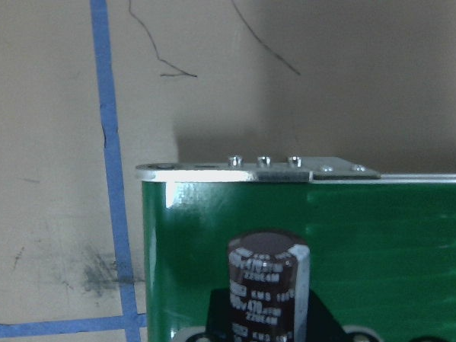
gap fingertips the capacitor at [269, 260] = 5 centimeters
